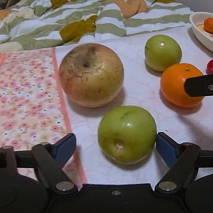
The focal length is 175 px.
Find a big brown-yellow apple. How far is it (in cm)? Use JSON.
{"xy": [92, 75], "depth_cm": 16.5}
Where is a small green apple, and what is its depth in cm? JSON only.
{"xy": [127, 134], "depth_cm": 13.5}
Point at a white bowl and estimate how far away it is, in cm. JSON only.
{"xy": [205, 37], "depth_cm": 27.1}
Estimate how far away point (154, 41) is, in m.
0.225
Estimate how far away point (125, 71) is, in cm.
24.8
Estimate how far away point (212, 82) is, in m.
0.130
